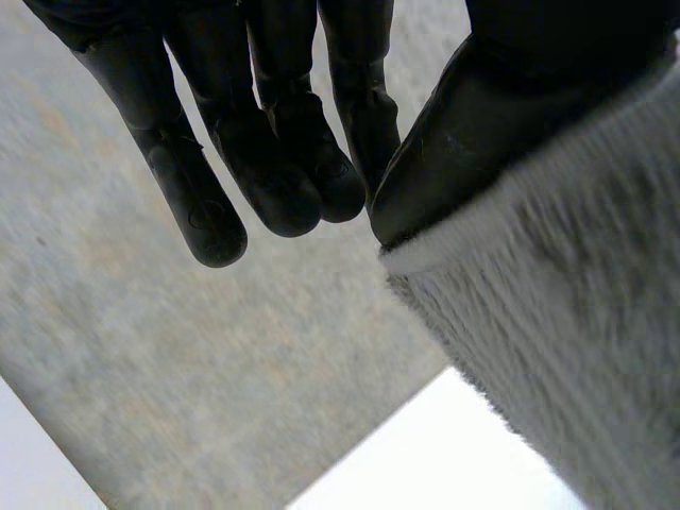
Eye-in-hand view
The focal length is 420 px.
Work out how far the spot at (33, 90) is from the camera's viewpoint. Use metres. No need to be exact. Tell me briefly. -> 0.51 metres from the camera.
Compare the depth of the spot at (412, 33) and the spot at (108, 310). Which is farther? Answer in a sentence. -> The spot at (412, 33) is the farther one.
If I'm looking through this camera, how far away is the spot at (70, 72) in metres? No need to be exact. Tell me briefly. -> Estimated at 0.53 metres.
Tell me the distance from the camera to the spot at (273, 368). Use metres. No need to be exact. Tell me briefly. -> Roughly 0.57 metres from the viewpoint.
